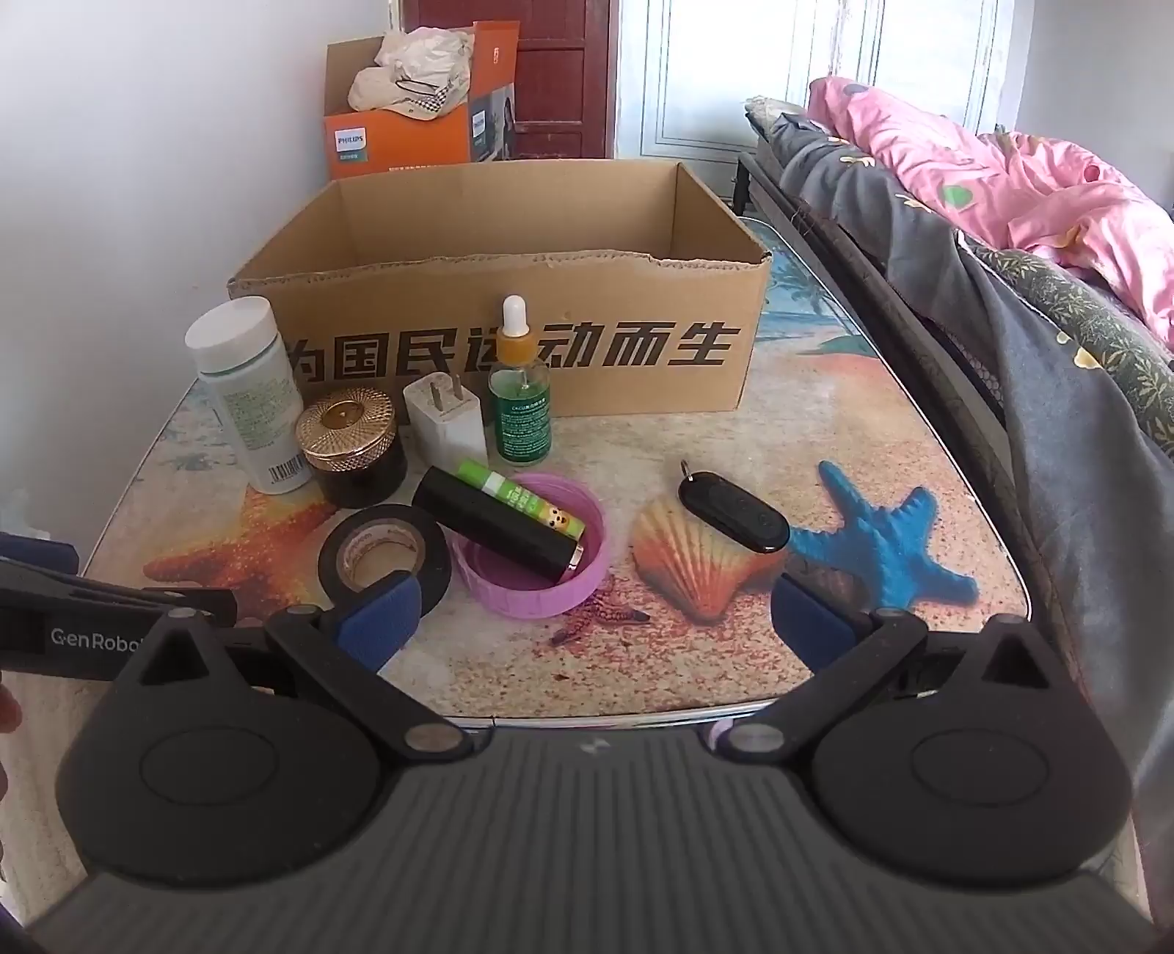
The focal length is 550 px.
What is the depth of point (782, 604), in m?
0.119
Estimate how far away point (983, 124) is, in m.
1.537
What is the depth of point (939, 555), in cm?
27.2
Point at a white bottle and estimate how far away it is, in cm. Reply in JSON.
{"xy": [238, 349], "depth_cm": 22.7}
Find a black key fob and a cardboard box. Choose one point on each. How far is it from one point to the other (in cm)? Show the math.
Black key fob: at (706, 494), depth ≈ 28.6 cm
Cardboard box: at (389, 279), depth ≈ 26.4 cm
Offset across the image ≈ 20.1 cm
Depth offset = 28.6 − 26.4 = 2.2 cm
Total distance = √(offset across the image² + depth offset²) = √(20.1² + 2.2²) = 20.2 cm
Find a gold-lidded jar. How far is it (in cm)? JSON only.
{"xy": [348, 435], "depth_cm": 26.5}
